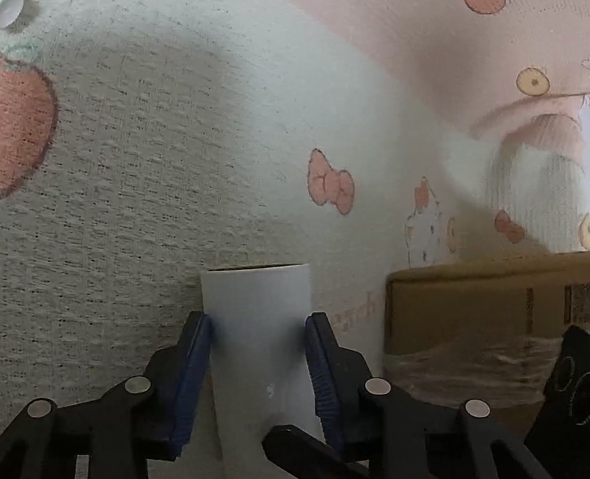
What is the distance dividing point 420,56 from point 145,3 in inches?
13.18

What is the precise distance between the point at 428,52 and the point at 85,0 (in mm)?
373

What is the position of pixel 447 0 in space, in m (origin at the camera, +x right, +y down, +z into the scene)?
(0.175, -0.261, 0.278)

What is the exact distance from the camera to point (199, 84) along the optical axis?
0.142 metres

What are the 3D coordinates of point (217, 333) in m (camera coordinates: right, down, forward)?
(-0.028, 0.035, 0.120)

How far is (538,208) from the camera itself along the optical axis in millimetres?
431

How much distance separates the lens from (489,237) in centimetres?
47.8

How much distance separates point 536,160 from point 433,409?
533mm

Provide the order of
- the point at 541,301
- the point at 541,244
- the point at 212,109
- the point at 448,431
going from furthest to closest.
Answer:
the point at 541,244, the point at 541,301, the point at 212,109, the point at 448,431

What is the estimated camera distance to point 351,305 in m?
0.228

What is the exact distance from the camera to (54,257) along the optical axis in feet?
0.300

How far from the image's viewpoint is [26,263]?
0.083 metres

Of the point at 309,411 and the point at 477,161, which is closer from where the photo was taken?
the point at 309,411

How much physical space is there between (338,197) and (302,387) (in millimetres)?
133

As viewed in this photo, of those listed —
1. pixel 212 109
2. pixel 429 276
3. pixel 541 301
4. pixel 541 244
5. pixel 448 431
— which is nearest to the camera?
pixel 448 431

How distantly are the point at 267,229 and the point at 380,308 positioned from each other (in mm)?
138

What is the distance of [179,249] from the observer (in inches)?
5.13

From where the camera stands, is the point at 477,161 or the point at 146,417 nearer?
the point at 146,417

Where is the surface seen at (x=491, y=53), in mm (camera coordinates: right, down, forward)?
(271, -246, 350)

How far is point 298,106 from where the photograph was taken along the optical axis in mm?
198

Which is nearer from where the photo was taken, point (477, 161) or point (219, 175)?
point (219, 175)

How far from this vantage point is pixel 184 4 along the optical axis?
13.5cm

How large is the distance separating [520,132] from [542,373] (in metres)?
0.431
